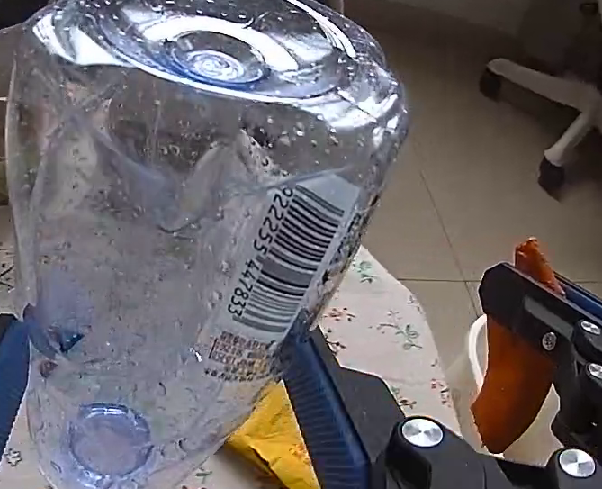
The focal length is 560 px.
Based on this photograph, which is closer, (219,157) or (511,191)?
(219,157)

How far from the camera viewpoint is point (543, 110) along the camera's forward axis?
4.410 ft

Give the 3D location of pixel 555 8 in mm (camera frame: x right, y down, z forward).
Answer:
(723, -589, 1289)

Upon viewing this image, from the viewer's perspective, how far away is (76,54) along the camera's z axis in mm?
73

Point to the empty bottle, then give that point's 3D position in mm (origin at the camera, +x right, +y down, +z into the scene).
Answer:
(194, 171), at (-15, -10, 77)

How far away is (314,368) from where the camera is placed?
0.11 m

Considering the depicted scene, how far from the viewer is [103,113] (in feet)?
0.24

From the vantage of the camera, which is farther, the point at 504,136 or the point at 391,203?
the point at 504,136

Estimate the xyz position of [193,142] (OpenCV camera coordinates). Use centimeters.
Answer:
(-1.5, -1.4, 7.5)

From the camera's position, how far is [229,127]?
7.5 centimetres

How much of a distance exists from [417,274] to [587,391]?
2.356 feet

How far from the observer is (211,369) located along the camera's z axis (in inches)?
4.04

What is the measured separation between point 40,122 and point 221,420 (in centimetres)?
7.4

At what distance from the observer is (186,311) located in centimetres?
9.2

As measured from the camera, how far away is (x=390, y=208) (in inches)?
35.50

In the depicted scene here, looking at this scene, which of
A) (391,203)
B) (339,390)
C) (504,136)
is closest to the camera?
(339,390)

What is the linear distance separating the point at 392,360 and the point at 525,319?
0.715ft

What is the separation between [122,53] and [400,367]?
0.33m
